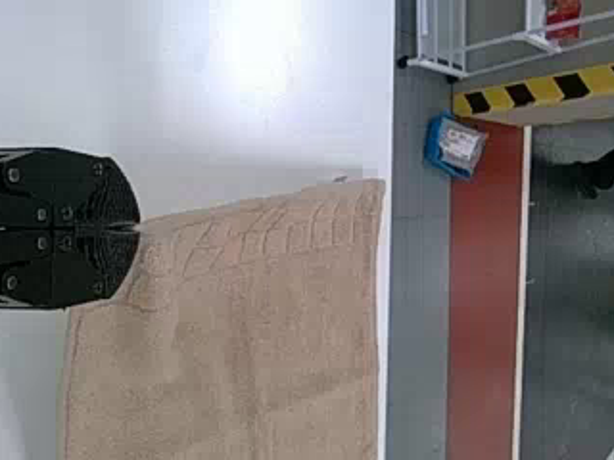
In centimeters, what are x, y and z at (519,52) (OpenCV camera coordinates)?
(87.7, -73.9, 177.4)

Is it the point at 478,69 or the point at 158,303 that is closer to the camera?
the point at 158,303

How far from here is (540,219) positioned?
114.61 inches

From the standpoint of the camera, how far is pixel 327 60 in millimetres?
409

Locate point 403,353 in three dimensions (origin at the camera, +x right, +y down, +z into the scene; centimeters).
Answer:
(43.4, 56.0, 191.3)

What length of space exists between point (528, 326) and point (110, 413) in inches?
122.89

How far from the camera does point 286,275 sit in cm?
37.6

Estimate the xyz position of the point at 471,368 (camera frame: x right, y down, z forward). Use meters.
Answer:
(0.907, 0.775, 2.371)

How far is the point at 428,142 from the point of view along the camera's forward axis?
1.903 m

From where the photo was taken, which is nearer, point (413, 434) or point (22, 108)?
point (22, 108)

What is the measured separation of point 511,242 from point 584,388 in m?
2.168

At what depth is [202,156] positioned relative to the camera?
32.8cm

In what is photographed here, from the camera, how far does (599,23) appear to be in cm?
157.5

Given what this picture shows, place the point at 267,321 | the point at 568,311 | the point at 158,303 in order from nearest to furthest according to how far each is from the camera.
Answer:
1. the point at 158,303
2. the point at 267,321
3. the point at 568,311

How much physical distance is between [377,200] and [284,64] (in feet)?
0.533

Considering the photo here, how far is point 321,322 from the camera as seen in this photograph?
0.407 metres

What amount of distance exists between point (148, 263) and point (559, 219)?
3.470 m

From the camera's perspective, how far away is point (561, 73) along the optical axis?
1.696 meters

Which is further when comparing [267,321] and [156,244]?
[267,321]

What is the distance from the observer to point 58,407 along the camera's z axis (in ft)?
0.855

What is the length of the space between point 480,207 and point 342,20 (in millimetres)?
2112

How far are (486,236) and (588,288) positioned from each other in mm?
1995

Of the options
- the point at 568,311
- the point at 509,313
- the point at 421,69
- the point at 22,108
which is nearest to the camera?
the point at 22,108
